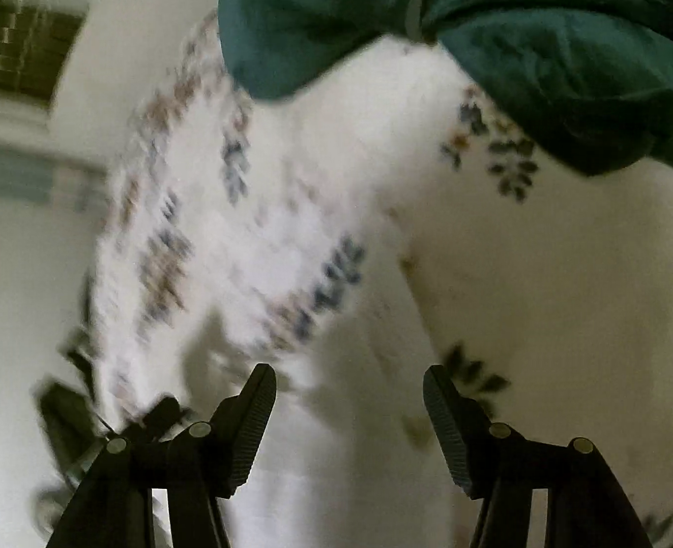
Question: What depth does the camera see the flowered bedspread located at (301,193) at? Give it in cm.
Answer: 21.3 cm.

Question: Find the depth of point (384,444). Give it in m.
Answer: 0.149 m.

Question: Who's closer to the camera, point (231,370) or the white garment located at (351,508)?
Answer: The white garment located at (351,508).

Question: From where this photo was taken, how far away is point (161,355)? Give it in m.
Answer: 0.330 m.

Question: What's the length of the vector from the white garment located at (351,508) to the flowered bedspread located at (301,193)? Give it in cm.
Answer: 21.9 cm.

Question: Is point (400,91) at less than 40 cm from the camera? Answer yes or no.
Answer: Yes.

